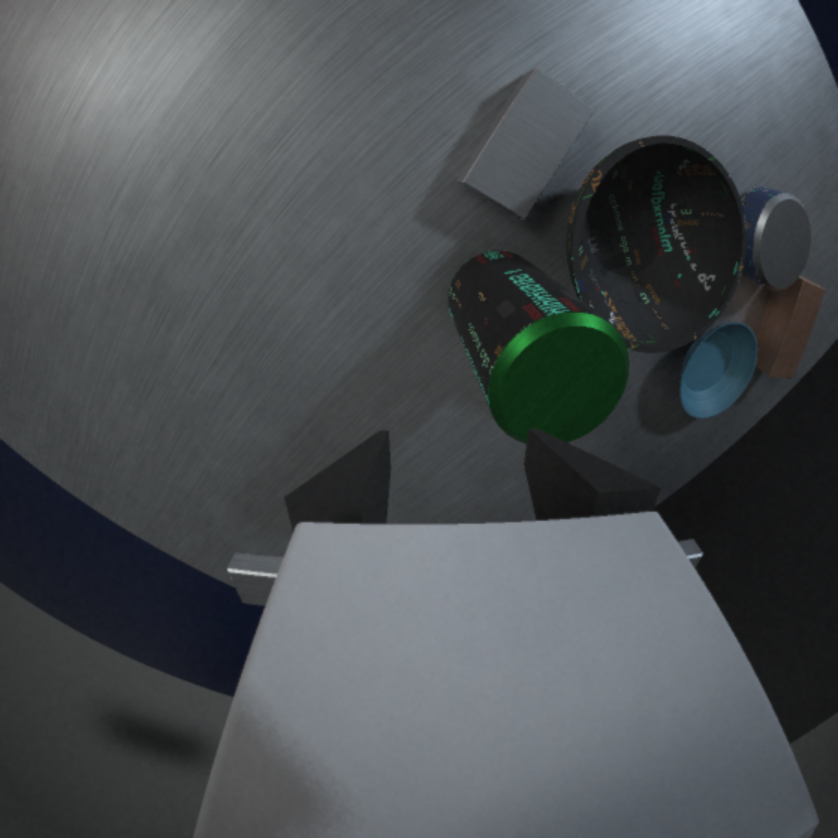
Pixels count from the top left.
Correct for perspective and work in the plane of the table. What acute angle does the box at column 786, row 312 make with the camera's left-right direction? ~88 degrees
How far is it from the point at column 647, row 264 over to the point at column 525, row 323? ~171 millimeters
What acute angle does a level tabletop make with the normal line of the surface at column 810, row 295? ~90 degrees
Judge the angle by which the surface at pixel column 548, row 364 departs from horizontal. ~0 degrees
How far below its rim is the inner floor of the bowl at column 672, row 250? ~51 millimeters
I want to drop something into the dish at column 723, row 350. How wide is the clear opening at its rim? ~96 millimeters
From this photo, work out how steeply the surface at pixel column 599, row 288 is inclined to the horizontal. ~49 degrees
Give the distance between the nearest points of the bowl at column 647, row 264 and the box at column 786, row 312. ~121 millimeters
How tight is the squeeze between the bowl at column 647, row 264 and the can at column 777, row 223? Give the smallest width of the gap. ~44 millimeters
